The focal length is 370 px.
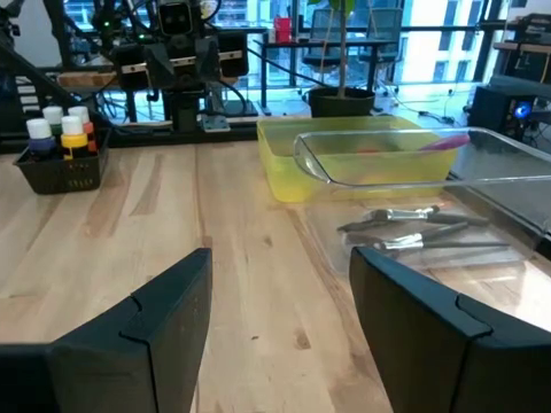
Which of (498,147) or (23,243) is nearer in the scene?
(23,243)

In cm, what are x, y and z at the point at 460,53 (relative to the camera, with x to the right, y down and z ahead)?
(217.2, -180.2, 447.0)

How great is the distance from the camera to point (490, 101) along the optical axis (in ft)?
11.125

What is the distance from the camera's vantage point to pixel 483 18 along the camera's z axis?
4.255 meters

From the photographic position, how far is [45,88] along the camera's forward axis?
2.027 ft

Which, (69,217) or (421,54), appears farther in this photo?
(421,54)

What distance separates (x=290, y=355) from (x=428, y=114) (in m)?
4.533

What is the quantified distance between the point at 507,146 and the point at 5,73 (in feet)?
2.562

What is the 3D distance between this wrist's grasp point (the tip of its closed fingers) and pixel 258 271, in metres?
0.264

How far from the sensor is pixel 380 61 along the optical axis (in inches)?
182.89

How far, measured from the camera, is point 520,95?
322.3 cm

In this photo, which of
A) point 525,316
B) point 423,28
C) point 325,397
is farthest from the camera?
point 423,28

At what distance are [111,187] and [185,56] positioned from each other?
0.216m

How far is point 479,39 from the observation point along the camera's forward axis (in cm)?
438.8

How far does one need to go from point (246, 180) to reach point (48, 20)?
169.8cm

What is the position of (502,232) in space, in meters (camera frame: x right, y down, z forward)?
(0.217, 0.025, 0.368)

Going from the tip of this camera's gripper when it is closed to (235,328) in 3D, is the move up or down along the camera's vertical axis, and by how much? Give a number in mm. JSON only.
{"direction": "down", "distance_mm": 81}

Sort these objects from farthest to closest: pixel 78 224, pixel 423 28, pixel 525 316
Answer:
1. pixel 423 28
2. pixel 78 224
3. pixel 525 316

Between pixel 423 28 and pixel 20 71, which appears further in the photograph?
pixel 423 28

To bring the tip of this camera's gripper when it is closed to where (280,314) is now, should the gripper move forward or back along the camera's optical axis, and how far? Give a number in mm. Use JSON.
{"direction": "forward", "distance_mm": 207}

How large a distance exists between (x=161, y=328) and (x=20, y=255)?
15.93 inches

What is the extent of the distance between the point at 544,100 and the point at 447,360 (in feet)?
13.373

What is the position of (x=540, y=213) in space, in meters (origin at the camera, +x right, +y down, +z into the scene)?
(0.246, 0.007, 0.359)

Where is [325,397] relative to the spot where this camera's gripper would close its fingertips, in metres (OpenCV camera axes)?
(0.029, 0.109, 0.140)

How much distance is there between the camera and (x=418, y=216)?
0.333 metres

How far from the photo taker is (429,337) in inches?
3.00

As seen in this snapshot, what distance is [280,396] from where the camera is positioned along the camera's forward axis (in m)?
0.249
